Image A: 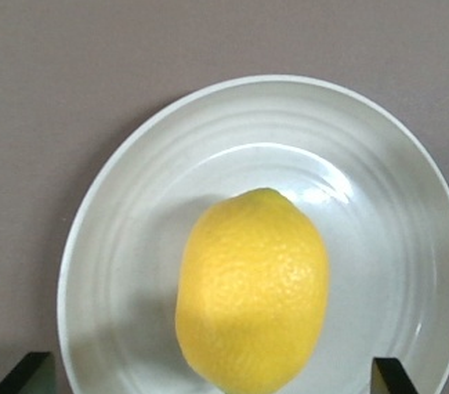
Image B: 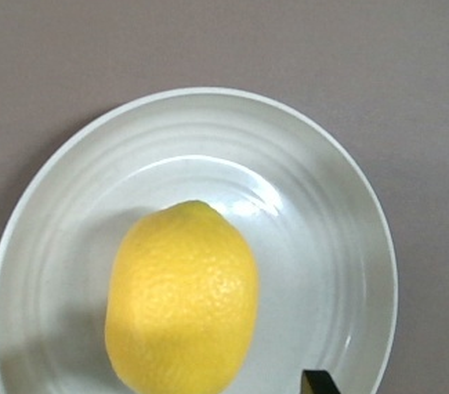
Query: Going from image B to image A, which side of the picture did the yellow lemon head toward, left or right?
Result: right
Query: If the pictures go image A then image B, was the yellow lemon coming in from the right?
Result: yes
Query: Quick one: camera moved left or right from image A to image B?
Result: right
